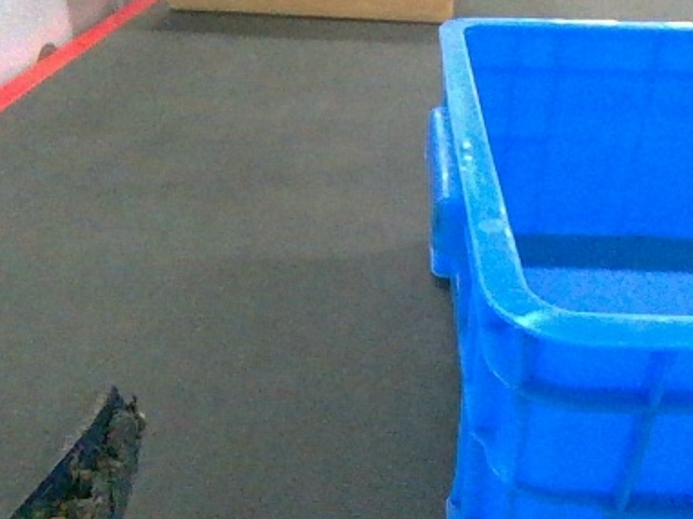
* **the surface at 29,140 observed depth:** 76 cm
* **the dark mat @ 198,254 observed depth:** 56 cm
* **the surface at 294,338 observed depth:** 47 cm
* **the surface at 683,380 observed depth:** 22 cm
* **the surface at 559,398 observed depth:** 23 cm
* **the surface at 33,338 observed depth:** 48 cm
